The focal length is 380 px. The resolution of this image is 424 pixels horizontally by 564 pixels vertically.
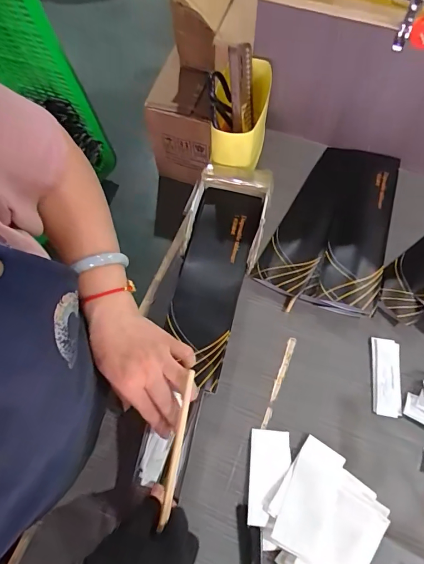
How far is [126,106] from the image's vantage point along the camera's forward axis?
6.611ft

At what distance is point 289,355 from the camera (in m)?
0.49

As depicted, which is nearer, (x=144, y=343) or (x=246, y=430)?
(x=144, y=343)

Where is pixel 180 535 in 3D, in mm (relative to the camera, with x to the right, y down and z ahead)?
(-30, 242, 361)

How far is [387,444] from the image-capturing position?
0.44 metres

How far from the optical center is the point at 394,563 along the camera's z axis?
0.40 metres

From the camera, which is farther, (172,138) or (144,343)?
(172,138)

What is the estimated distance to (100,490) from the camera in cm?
42.6

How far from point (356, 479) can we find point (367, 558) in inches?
2.75

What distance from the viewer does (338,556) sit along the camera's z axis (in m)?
0.37

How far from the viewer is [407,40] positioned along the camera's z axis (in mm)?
452

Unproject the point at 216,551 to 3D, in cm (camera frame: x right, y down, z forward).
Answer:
(0.5, 28.6, 40.2)

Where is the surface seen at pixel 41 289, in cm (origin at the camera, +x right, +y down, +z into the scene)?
(-12.6, 0.6, 27.8)

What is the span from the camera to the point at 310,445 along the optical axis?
0.44m

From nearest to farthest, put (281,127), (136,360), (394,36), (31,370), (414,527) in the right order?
1. (31,370)
2. (136,360)
3. (414,527)
4. (394,36)
5. (281,127)

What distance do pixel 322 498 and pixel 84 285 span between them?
335mm

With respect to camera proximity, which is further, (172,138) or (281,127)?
(172,138)

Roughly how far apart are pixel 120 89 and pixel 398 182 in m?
1.83

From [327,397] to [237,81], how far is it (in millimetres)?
421

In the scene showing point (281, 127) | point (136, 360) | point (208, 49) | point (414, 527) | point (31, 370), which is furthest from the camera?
point (208, 49)

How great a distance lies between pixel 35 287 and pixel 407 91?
0.54 metres

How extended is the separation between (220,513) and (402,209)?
51.9 cm

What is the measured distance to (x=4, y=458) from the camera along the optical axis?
0.815 feet
